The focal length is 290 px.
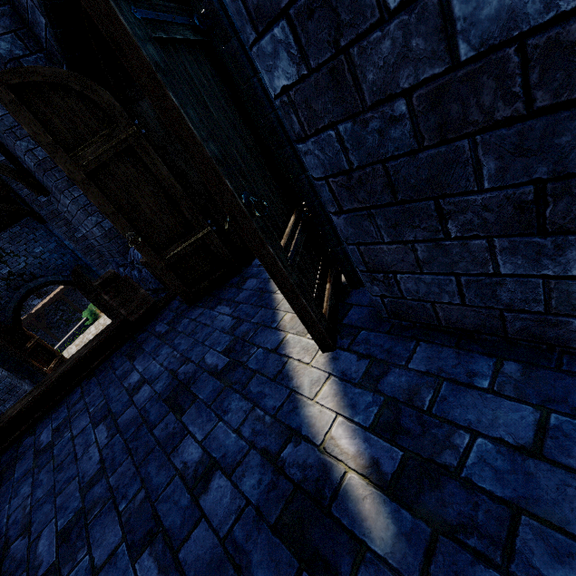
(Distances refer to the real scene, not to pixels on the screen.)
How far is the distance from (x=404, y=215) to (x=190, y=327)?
264cm

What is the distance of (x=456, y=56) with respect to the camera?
0.77 m

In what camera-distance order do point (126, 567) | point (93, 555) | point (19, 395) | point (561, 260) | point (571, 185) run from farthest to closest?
point (19, 395)
point (93, 555)
point (126, 567)
point (561, 260)
point (571, 185)

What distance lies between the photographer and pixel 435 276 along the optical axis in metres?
1.32

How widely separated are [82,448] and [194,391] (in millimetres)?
1153

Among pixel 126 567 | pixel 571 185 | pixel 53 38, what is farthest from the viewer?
pixel 53 38

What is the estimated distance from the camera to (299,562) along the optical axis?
3.63ft

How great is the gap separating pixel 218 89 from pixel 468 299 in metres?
1.62

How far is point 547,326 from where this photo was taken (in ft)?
3.78

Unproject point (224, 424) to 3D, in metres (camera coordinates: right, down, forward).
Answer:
(-0.40, 0.87, 1.84)

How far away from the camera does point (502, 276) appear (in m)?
1.12

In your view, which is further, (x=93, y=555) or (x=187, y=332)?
(x=187, y=332)

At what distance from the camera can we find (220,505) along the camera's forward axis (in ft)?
4.74

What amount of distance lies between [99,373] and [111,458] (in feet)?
5.52

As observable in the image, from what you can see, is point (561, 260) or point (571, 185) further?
point (561, 260)

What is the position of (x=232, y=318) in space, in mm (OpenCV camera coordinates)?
(-546, 305, 2863)

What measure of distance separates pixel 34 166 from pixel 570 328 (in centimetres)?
714

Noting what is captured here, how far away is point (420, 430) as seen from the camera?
1.25 m

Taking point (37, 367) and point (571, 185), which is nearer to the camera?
point (571, 185)

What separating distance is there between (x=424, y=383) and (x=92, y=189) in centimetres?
333

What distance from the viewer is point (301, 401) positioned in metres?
1.68

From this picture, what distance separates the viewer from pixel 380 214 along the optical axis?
1273 millimetres

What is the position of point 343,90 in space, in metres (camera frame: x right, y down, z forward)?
(0.19, -0.68, 1.00)
